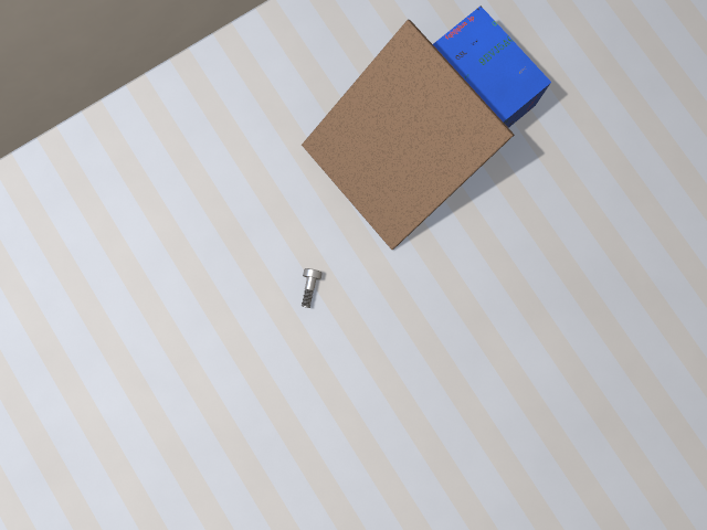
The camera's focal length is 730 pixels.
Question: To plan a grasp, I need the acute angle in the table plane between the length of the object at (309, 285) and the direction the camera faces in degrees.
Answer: ~11°

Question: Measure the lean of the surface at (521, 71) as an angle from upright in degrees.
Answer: ~90°

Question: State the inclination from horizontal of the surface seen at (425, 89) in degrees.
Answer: ~36°

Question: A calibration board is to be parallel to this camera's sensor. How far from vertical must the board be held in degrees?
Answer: ~82°

